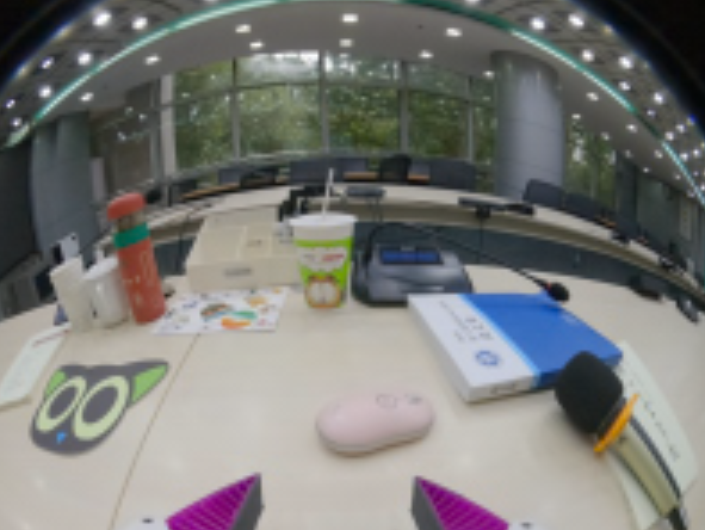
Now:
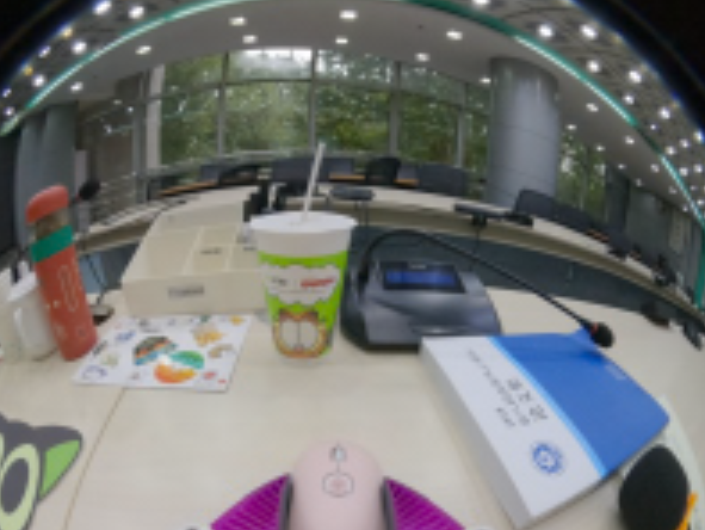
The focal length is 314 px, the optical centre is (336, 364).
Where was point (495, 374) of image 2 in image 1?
[457, 314]
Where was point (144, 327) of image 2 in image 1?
[206, 298]
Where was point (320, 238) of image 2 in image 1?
[333, 229]
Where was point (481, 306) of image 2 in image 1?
[456, 274]
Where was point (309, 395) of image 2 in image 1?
[330, 330]
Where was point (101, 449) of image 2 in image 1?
[185, 368]
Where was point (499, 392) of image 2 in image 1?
[458, 323]
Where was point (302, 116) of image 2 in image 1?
[314, 116]
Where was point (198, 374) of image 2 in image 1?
[253, 322]
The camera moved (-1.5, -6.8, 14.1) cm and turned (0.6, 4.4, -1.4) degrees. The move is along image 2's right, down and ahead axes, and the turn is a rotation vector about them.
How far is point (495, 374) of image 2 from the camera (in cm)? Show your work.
Same point in image 1: (457, 314)
Lens distortion: too large to triangulate
Estimated depth ≈ 26.8 cm
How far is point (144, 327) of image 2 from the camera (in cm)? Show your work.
Same point in image 1: (206, 298)
Lens distortion: too large to triangulate
Estimated depth ≈ 35.2 cm
